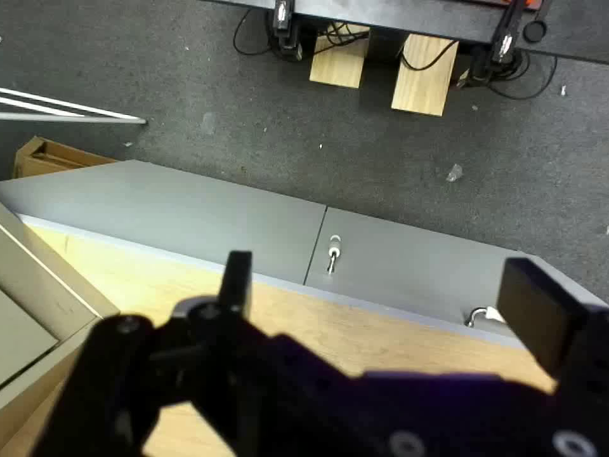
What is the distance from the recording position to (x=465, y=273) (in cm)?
93.3

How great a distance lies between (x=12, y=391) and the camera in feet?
1.418

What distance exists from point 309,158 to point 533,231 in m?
0.694

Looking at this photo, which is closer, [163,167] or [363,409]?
[363,409]

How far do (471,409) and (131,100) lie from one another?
1584mm

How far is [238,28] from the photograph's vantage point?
139.8cm

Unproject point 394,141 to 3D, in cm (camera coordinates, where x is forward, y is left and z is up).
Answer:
(140.9, -26.8, 25.9)

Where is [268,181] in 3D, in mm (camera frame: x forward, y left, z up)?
(1484, 118, 149)

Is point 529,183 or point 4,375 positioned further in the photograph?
point 529,183

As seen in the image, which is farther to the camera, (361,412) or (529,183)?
(529,183)

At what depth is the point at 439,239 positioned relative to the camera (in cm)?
125.5

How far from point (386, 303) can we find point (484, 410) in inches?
22.75

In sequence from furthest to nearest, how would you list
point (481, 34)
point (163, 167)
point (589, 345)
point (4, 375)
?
1. point (163, 167)
2. point (481, 34)
3. point (4, 375)
4. point (589, 345)

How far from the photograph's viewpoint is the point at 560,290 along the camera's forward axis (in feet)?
0.445

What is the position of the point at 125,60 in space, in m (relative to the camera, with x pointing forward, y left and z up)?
(1.462, 0.574, 0.537)

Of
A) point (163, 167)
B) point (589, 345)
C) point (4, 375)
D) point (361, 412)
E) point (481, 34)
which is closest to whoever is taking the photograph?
point (361, 412)

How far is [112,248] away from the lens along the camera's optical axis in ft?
2.033

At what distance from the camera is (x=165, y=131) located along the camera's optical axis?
149.4 cm

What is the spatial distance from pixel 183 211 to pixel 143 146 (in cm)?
69.2

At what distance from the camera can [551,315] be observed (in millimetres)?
133

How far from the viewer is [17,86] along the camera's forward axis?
1524 millimetres

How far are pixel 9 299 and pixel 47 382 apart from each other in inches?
4.35

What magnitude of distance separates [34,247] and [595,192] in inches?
55.50
